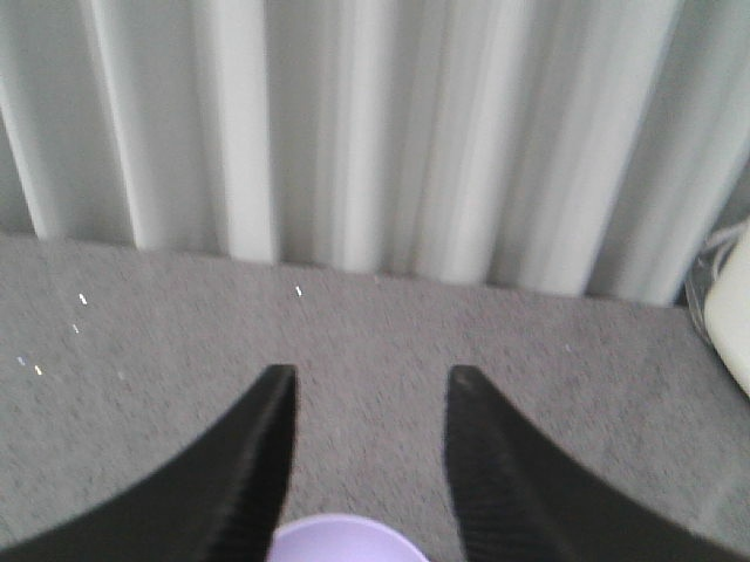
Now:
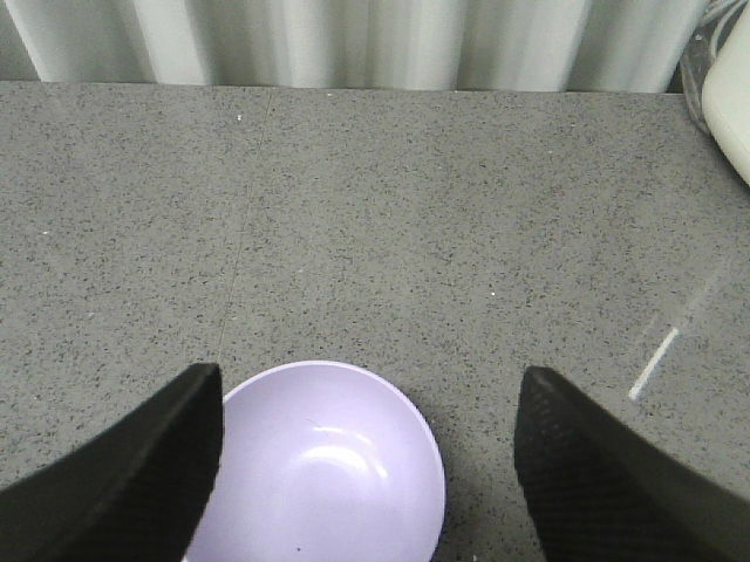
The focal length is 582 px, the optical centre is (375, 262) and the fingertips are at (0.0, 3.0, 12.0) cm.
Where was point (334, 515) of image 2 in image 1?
out of view
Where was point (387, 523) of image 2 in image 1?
out of view
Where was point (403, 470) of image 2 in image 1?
out of view
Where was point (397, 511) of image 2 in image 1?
out of view
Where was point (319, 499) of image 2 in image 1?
out of view
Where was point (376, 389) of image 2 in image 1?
[400, 550]
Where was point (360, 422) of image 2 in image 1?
out of view
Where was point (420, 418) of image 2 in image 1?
out of view
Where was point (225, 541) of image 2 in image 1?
out of view
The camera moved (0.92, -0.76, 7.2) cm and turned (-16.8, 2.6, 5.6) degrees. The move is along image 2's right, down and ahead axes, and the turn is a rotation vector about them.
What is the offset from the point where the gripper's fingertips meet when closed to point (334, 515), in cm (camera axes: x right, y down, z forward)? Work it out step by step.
Same point in image 1: out of view, so can't triangulate
Depth by eye ≈ 32.6 cm
Right of the camera = (x − centre x) × depth / focal length = (334 − 375) × 32.6 / 582 = -2.3 cm
Down from the camera = (y − centre y) × depth / focal length = (515 − 262) × 32.6 / 582 = 14.2 cm
Offset = (right, down, depth) − fingertips = (-2.3, 14.2, 32.6) − (0.0, 3.0, 12.0) = (-2.3, 11.2, 20.6) cm
Between the fingers? no
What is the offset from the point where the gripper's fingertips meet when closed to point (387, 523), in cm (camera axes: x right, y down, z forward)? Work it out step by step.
Same point in image 1: out of view, so can't triangulate
Depth by eye ≈ 31.1 cm
Right of the camera = (x − centre x) × depth / focal length = (387 − 375) × 31.1 / 582 = 0.6 cm
Down from the camera = (y − centre y) × depth / focal length = (523 − 262) × 31.1 / 582 = 13.9 cm
Offset = (right, down, depth) − fingertips = (0.6, 13.9, 31.1) − (0.0, 3.0, 12.0) = (0.6, 10.9, 19.1) cm
Between the fingers? no
